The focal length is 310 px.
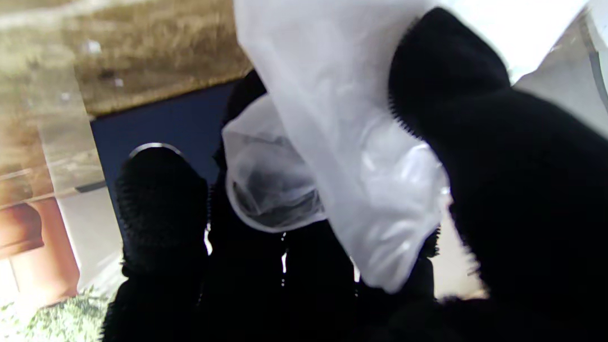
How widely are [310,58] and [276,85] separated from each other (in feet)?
0.039

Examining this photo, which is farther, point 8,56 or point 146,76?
point 146,76

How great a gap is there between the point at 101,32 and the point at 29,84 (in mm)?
45

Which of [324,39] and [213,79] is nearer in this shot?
[324,39]

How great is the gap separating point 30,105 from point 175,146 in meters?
0.063

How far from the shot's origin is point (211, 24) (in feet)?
0.376

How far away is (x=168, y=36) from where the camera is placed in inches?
4.49

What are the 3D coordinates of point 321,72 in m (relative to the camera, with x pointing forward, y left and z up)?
(0.086, -0.005, 0.028)

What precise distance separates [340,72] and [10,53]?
10.4 cm

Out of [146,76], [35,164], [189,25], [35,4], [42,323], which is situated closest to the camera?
[35,4]

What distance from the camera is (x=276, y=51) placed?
0.273 feet

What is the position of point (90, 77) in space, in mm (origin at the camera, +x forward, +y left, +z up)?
(128, 89, 39)

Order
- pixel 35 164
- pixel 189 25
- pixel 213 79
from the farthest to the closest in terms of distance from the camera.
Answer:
pixel 35 164
pixel 213 79
pixel 189 25

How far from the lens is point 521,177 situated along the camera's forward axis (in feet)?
0.179

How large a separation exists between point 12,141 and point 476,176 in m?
0.230

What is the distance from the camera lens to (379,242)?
0.097 meters

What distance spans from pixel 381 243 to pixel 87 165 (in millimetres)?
314

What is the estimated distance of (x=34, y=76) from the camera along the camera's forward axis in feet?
0.373

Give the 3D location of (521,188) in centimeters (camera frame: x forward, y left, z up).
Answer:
(5.5, -3.9, -0.3)

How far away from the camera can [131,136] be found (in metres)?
0.169

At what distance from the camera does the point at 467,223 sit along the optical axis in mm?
62

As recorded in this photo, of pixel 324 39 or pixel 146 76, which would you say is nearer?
pixel 324 39

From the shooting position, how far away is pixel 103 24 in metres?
0.096
